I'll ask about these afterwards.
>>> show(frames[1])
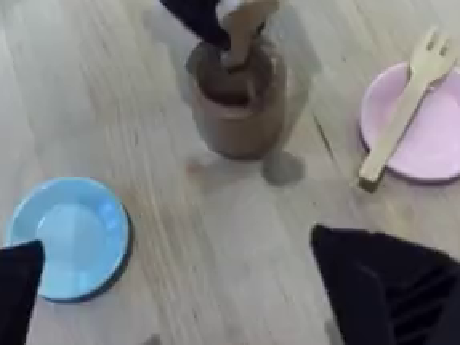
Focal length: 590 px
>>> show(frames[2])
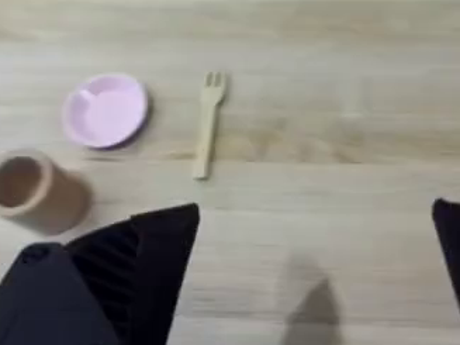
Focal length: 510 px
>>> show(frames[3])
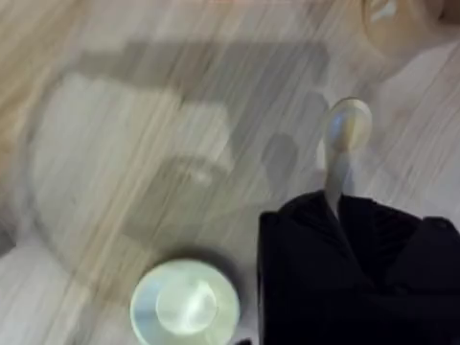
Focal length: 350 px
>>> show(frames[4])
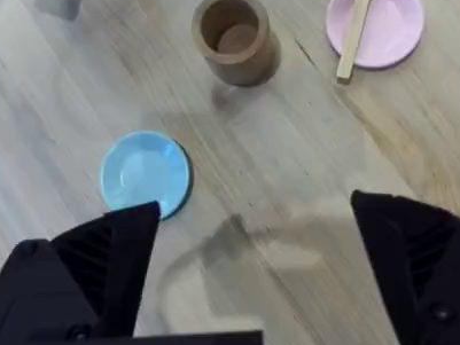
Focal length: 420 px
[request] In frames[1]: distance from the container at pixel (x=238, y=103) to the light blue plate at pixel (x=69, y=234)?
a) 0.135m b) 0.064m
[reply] a)
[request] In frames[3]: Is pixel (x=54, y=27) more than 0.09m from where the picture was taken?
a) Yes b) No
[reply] a)
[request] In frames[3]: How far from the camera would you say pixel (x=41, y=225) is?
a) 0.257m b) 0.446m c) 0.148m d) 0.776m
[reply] a)
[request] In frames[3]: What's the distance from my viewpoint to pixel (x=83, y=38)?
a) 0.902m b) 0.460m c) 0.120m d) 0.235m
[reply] d)
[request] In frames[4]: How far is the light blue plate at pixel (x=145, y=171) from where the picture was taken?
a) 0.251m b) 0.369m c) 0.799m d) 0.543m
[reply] b)
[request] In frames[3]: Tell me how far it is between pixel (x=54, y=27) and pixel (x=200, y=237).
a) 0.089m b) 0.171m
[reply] b)
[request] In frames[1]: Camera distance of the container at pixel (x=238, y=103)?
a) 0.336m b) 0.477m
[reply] a)
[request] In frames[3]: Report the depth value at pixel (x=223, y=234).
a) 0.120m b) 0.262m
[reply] b)
